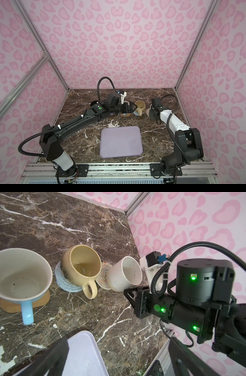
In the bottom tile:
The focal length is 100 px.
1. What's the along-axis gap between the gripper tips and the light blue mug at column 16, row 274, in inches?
6.3
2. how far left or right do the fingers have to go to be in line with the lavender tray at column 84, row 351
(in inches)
left 3.6
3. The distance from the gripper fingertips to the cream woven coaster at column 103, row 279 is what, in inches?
12.0
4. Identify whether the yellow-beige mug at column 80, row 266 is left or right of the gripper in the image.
left
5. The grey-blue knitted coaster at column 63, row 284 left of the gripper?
yes
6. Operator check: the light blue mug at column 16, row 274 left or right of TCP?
left
